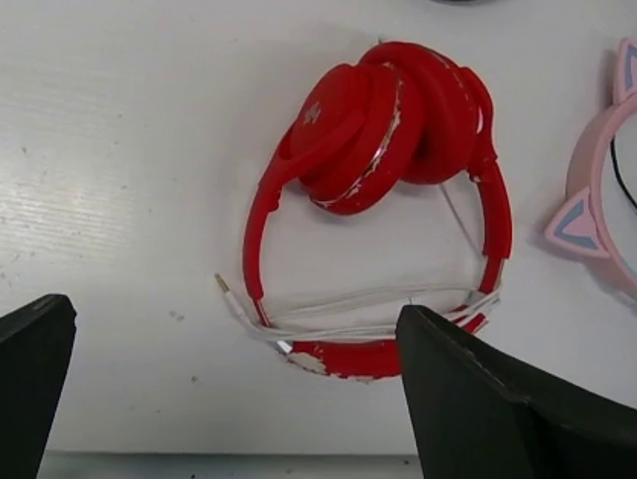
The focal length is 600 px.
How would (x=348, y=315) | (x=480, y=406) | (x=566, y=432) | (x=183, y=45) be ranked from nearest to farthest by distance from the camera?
(x=566, y=432), (x=480, y=406), (x=183, y=45), (x=348, y=315)

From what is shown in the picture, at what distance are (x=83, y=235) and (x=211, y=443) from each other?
0.491ft

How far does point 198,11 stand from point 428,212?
0.205 metres

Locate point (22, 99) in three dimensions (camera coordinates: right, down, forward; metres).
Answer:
(-0.172, -0.082, 0.332)

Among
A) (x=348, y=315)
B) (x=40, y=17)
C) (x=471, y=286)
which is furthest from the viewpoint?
(x=471, y=286)

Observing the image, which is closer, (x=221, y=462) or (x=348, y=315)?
(x=221, y=462)

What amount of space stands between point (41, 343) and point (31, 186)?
240 millimetres

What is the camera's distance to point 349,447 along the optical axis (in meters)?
0.400

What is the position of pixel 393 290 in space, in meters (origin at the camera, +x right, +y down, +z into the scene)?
(0.050, 0.035, 0.414)

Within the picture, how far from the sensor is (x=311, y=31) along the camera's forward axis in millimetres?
402

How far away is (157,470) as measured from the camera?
1.178 ft

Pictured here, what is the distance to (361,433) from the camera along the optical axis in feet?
1.324

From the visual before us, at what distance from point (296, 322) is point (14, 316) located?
26.7 cm

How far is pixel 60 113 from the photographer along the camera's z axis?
34.0 cm

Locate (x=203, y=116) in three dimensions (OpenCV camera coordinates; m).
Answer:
(-0.073, -0.077, 0.372)

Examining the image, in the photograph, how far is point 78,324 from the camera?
1.113 ft

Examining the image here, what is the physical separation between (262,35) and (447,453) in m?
0.330

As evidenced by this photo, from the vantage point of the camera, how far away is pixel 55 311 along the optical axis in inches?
5.29

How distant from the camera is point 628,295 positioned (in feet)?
1.601

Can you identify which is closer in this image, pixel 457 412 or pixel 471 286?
pixel 457 412

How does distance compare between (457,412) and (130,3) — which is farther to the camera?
(130,3)

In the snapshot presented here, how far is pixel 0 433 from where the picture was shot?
104 mm

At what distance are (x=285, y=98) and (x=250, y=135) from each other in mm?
35
